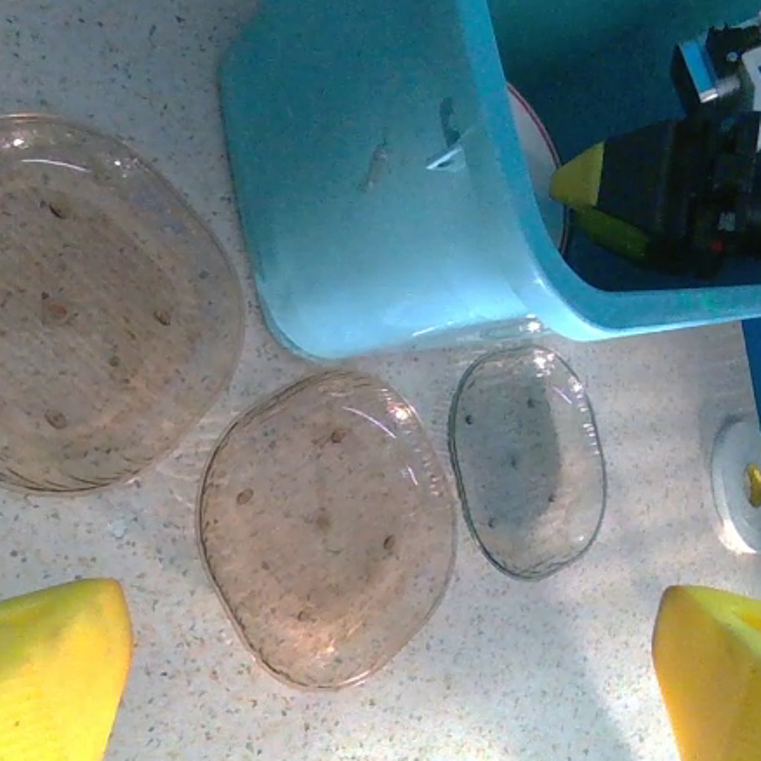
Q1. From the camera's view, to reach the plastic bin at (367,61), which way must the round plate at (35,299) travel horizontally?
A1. Right

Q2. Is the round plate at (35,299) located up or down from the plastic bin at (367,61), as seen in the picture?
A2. Down

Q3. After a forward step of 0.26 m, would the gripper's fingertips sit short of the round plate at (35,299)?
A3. No

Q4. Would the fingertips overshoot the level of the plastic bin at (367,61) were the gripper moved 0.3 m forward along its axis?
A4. Yes

